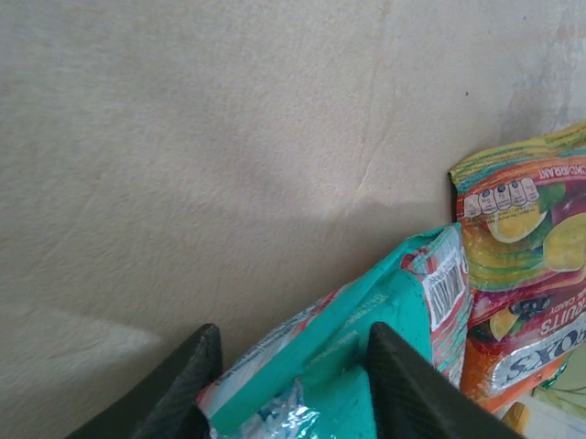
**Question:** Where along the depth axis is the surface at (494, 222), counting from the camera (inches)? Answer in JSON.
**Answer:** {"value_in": 6.7}

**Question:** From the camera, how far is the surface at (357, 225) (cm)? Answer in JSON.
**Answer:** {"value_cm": 13.0}

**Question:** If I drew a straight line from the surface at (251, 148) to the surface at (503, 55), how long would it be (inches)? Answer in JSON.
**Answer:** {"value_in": 6.6}

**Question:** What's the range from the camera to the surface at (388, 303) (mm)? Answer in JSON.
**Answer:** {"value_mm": 102}

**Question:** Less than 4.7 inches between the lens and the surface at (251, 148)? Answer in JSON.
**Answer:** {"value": true}

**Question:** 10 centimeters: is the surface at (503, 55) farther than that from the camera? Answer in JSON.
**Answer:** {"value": true}

